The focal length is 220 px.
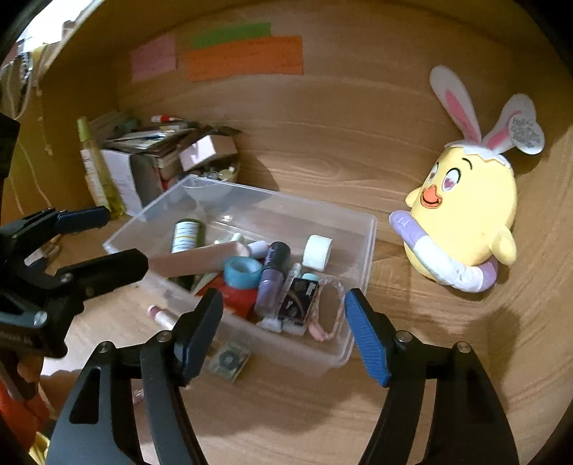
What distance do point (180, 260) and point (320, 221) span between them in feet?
0.53

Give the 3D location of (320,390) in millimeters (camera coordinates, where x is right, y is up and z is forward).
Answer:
(34, -135, 161)

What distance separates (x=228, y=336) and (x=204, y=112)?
369 mm

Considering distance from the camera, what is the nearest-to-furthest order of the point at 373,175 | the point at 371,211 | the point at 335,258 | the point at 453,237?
the point at 453,237, the point at 335,258, the point at 373,175, the point at 371,211

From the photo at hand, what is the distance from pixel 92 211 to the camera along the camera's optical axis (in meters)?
0.14

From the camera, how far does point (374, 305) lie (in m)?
0.23

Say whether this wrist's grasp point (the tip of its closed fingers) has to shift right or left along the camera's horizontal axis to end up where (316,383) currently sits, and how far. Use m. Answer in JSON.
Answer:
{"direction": "right", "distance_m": 0.029}

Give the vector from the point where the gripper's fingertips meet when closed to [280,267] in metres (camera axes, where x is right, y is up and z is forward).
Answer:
(-0.003, 0.005, 0.100)

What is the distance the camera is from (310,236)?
9.94 inches

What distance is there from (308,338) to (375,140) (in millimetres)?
281

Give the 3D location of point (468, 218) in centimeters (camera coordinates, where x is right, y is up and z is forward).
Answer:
(18.4, 1.9, 16.0)

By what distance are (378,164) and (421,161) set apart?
71 mm

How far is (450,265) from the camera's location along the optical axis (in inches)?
6.53

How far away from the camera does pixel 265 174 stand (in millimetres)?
387

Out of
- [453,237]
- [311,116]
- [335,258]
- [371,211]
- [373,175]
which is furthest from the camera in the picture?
[371,211]

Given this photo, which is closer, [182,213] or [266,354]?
[266,354]

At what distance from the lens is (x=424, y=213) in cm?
21.0

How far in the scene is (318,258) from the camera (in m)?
0.24

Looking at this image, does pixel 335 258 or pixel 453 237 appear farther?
pixel 335 258

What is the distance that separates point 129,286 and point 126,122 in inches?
15.35

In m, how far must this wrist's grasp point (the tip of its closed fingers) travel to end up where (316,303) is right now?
0.09

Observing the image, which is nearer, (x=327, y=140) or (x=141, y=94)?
(x=327, y=140)

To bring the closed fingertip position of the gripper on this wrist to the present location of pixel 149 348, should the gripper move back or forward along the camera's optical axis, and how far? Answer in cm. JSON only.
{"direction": "back", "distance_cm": 6.6}

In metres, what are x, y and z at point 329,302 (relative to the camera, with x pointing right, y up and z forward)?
(0.050, -0.068, 0.222)

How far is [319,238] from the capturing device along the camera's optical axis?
9.74 inches

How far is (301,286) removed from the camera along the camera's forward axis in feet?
0.71
